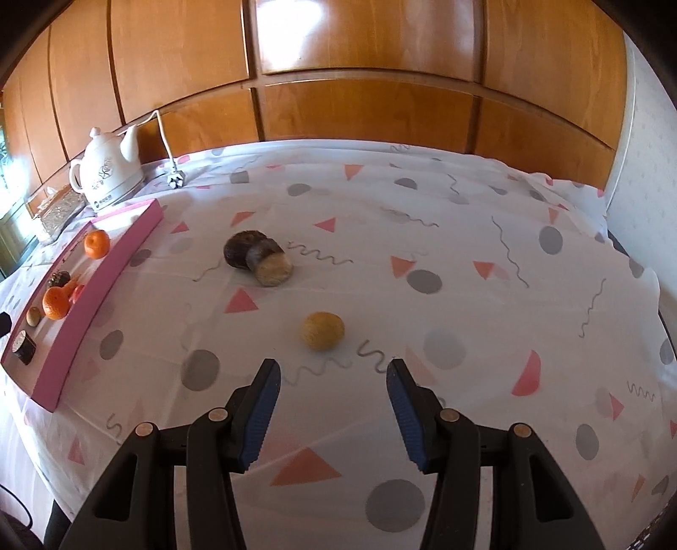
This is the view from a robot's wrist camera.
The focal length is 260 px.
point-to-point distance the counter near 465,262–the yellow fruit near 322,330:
15.4cm
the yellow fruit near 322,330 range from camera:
15.4cm
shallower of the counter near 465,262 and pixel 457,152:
the counter near 465,262
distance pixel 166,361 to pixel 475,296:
24.4cm
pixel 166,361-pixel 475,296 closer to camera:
pixel 166,361
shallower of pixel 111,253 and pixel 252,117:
pixel 111,253
